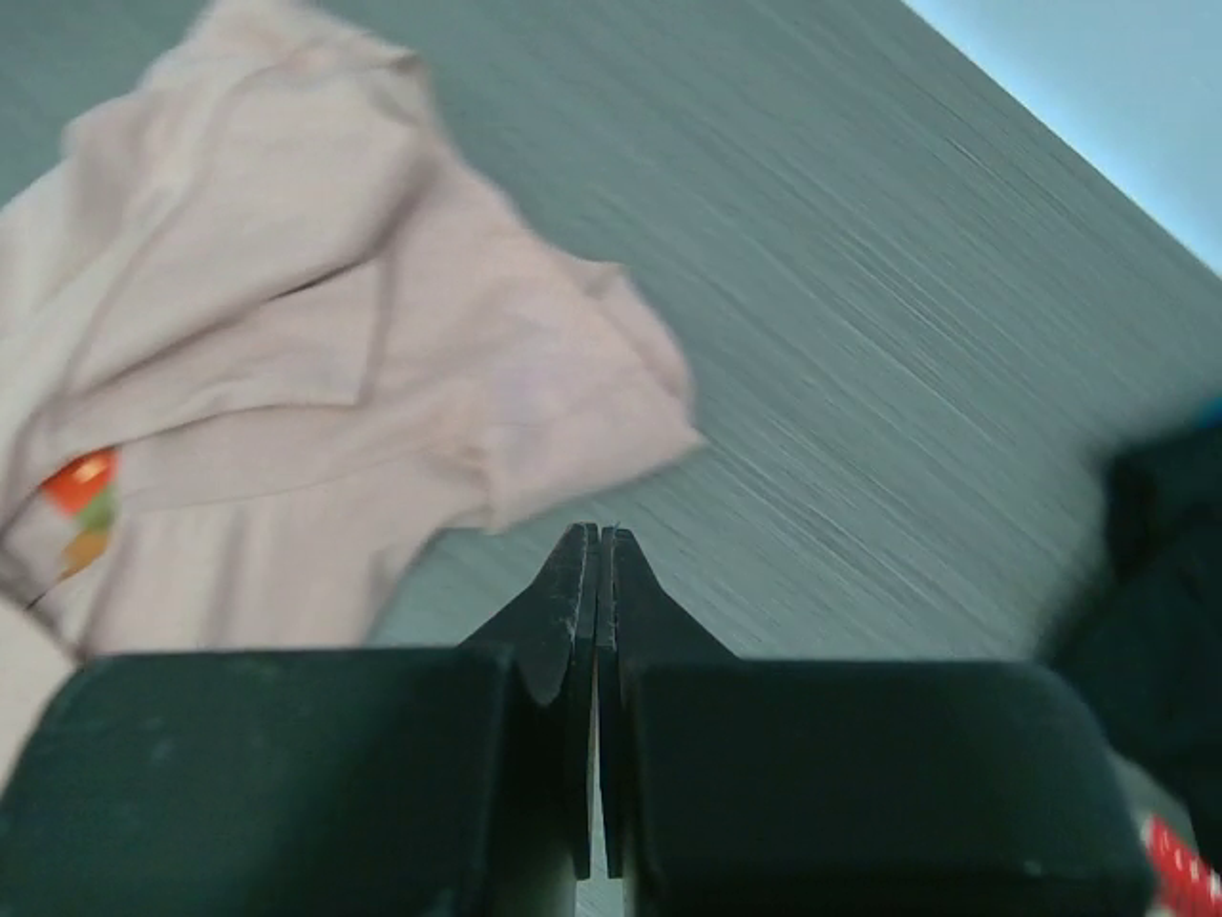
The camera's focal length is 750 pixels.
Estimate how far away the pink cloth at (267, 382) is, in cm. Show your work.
Real span: about 25.3 cm
Endpoints: (11, 599), (496, 190)
Span in the image = sqrt((496 - 11)^2 + (599 - 190)^2) = 634 px
Depth = focal length * real span / span in the image = 750 * 25.3 / 634 = 29.9 cm
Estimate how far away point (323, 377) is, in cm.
30.7
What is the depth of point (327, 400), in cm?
30.3
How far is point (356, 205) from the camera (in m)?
0.320
